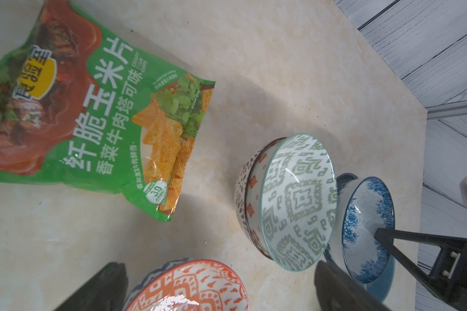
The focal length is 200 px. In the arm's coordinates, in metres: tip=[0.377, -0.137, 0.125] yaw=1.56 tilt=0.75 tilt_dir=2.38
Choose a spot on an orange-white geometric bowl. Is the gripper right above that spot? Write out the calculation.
Orange-white geometric bowl: at (198, 292)
Where the gripper would land: (156, 221)
Offset right in the image ≈ 0.046 m
Offset up in the image ≈ -0.073 m
Image right, in the arm's axes = (cos(yaw), sin(yaw)) = (cos(1.56), sin(1.56)) = (0.011, 1.000)
Image up, in the arm's axes = (-sin(yaw), cos(yaw)) = (-1.000, 0.011)
Move = offset right × image right + offset up × image up = 0.046 × (0.011, 1.000) + (-0.073) × (-1.000, 0.011) = (0.074, 0.045) m
Goal = tip + move = (0.377, -0.137) + (0.074, 0.045) = (0.451, -0.092) m
Length of the move = √(0.074² + 0.045²) = 0.087 m
Lined up (within 0.02 m)? 0.087 ≥ 0.02, so no
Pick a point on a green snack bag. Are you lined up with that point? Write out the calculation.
Green snack bag: at (85, 114)
Where the gripper would land: (156, 221)
Offset right in the image ≈ -0.053 m
Offset up in the image ≈ 0.075 m
Image right, in the arm's axes = (cos(yaw), sin(yaw)) = (cos(1.56), sin(1.56)) = (0.011, 1.000)
Image up, in the arm's axes = (-sin(yaw), cos(yaw)) = (-1.000, 0.011)
Move = offset right × image right + offset up × image up = -0.053 × (0.011, 1.000) + 0.075 × (-1.000, 0.011) = (-0.076, -0.052) m
Goal = tip + move = (0.377, -0.137) + (-0.076, -0.052) = (0.301, -0.189) m
Length of the move = √((-0.076)² + (-0.052)²) = 0.092 m
Lined up (within 0.02 m)? 0.092 ≥ 0.02, so no
